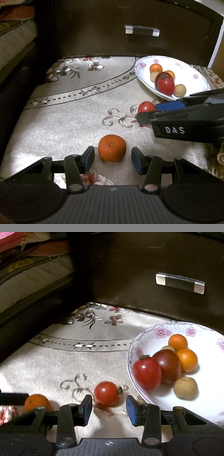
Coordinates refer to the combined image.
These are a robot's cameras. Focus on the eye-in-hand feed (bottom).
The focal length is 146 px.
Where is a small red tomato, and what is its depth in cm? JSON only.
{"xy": [107, 393], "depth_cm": 16.0}
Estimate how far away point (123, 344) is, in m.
0.245
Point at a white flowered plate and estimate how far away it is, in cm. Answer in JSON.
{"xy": [223, 382], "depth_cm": 15.5}
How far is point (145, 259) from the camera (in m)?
0.216
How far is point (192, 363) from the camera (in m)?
0.163
